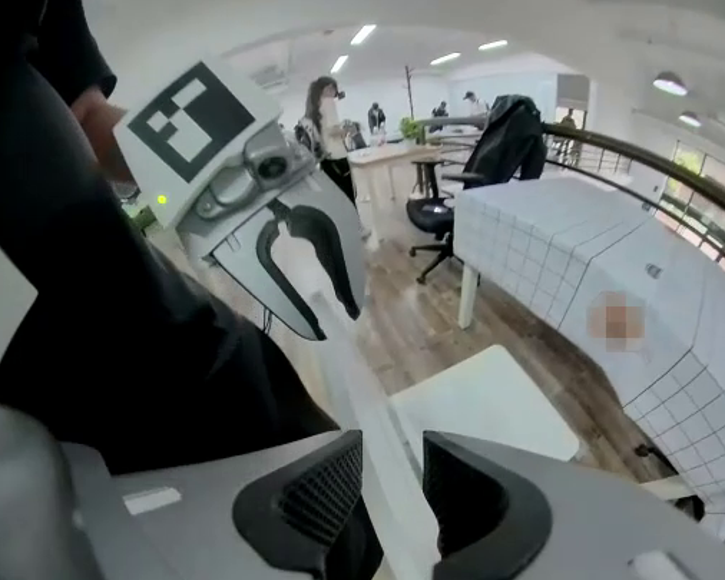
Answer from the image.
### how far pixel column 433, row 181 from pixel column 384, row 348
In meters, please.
1.259 m

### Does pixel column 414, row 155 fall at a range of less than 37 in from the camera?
No

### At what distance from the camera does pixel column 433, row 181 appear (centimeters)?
Estimated at 149.9 cm.

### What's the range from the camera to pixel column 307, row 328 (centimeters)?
I'd estimate 15.4 cm.

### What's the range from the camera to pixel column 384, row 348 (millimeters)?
The camera is 1176 mm from pixel column 384, row 348.

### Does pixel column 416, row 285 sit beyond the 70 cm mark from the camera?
Yes

